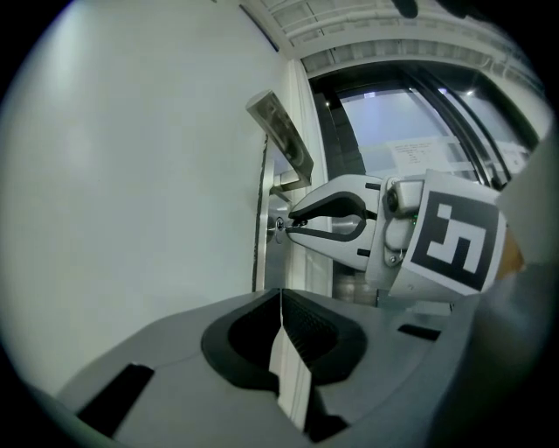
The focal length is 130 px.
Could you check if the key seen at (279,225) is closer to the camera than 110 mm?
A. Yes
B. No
B
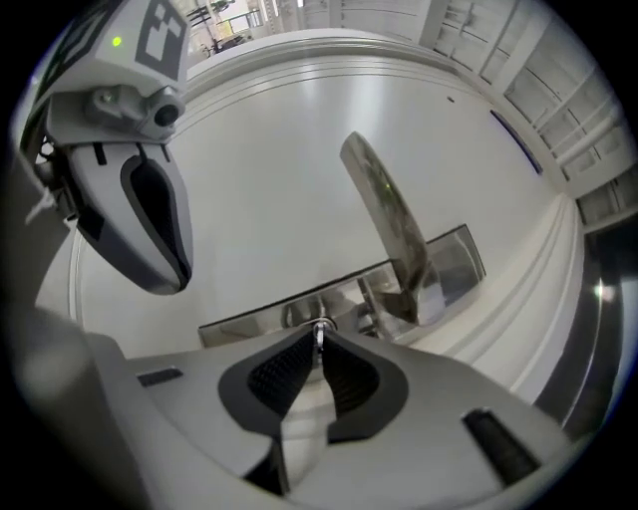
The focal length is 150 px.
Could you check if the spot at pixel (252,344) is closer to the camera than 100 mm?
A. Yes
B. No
A
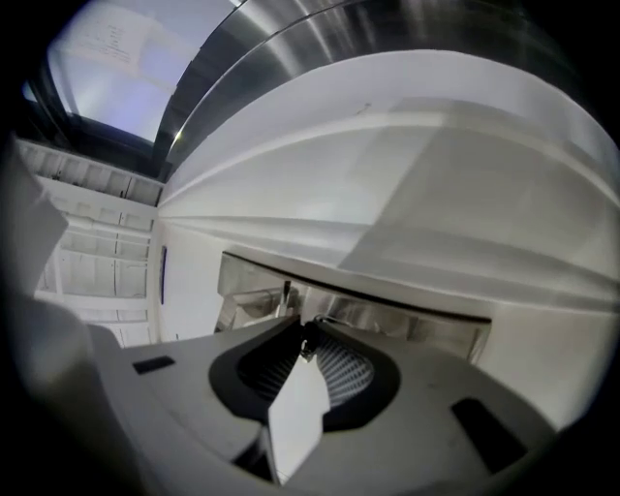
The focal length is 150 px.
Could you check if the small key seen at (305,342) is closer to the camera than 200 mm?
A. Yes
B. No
A
